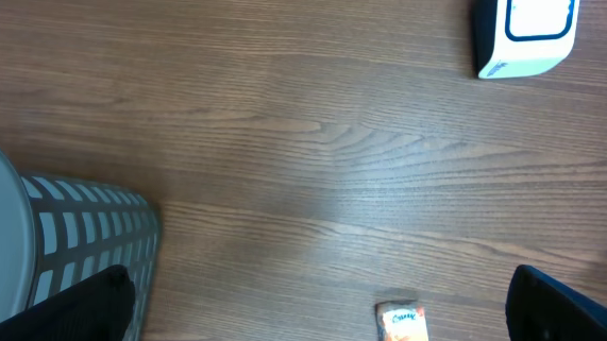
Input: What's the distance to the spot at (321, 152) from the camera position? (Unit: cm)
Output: 44.3 cm
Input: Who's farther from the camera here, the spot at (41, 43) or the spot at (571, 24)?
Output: the spot at (41, 43)
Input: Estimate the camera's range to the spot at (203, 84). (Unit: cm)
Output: 45.1 cm
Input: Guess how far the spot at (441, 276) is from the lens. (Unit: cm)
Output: 43.1 cm
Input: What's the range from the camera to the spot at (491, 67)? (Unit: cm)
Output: 40.7 cm
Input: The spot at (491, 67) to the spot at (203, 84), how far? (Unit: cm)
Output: 35.8 cm
